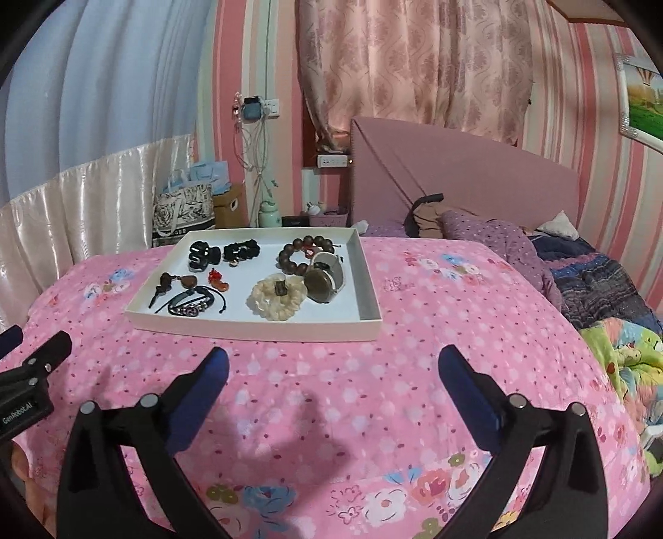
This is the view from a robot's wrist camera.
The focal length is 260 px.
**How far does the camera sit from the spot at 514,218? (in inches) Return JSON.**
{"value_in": 53.4}

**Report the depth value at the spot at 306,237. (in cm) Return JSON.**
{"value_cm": 46.5}

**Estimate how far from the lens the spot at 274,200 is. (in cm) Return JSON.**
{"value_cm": 130.1}

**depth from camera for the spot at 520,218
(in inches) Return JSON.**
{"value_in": 53.4}

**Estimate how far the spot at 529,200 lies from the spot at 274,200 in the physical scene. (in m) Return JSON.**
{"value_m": 1.664}

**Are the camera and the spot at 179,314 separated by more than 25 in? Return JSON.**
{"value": false}

